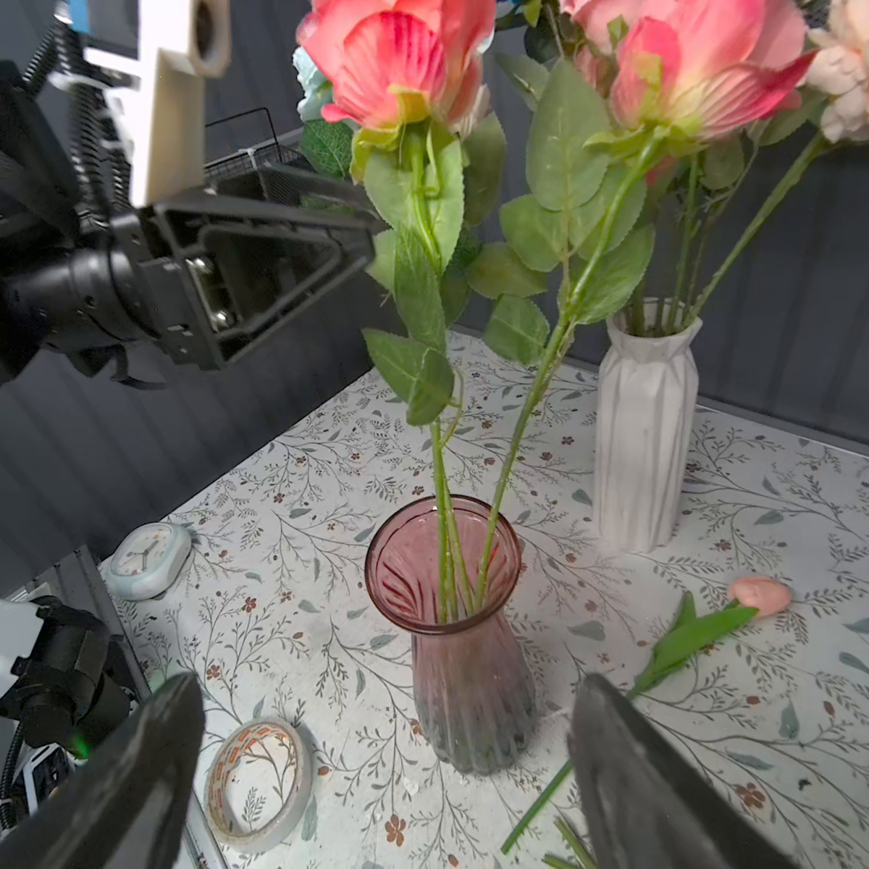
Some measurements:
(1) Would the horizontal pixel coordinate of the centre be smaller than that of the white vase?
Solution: Yes
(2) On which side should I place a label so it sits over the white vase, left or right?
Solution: Right
